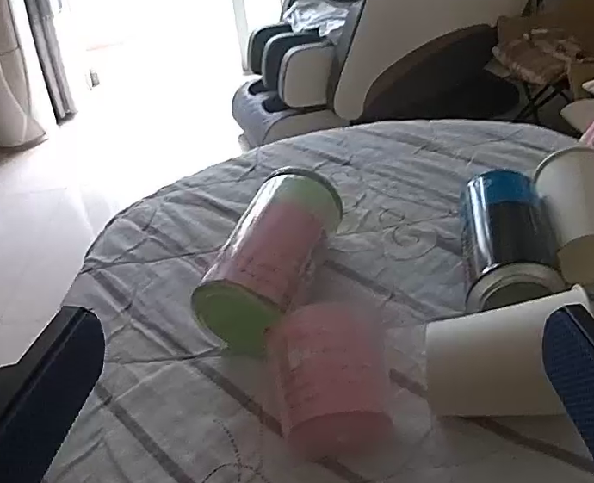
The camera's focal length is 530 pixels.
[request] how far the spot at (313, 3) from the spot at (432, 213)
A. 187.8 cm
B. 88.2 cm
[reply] A
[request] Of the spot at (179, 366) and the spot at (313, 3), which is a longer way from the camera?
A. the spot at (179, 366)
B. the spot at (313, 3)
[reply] B
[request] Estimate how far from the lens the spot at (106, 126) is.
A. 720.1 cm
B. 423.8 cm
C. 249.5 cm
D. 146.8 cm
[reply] C
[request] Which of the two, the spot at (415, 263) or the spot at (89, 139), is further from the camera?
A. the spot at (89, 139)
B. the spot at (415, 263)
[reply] A
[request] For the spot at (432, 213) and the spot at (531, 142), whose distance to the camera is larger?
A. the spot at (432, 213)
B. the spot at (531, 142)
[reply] B
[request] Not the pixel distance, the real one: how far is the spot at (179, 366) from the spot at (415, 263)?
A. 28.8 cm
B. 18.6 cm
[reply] B
